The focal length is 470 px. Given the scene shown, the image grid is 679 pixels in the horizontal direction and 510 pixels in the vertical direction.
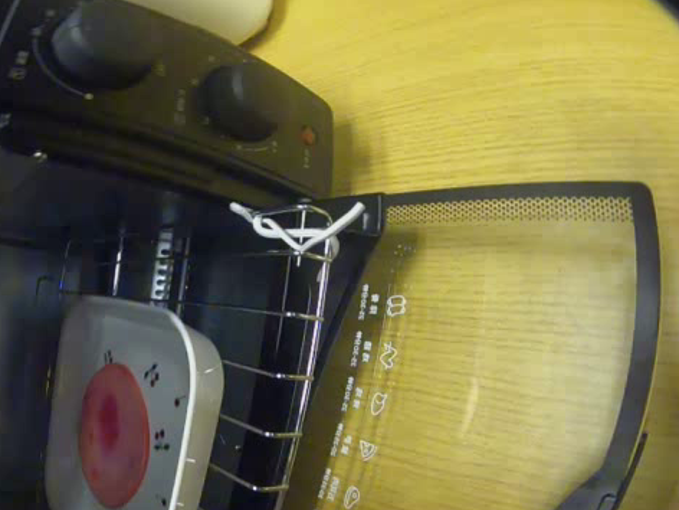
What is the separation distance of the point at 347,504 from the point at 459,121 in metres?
0.20

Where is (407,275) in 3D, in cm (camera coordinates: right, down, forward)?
(2.9, 0.9, 20.2)

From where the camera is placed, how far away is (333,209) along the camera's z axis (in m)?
0.19

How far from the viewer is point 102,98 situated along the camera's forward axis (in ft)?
0.43

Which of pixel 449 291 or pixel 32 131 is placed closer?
pixel 32 131

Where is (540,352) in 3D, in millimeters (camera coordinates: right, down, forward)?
(80, 34, 166)

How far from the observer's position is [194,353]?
6.06 inches

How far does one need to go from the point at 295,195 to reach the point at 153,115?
0.239 feet

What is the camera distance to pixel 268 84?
0.17 m

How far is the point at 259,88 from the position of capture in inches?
6.71

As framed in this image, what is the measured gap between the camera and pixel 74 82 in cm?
12.5

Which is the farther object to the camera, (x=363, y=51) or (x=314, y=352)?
(x=363, y=51)

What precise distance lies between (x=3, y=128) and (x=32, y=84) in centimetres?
1.9

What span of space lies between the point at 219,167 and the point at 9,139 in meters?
0.08

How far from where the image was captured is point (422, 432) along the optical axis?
18.1 cm

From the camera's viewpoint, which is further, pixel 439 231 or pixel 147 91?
pixel 439 231

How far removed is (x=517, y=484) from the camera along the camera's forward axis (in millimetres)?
154

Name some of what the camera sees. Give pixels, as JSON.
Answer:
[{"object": "wire rack", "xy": [265, 411]}, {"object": "wooden tabletop", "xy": [502, 36]}, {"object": "white square plate", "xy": [179, 411]}]
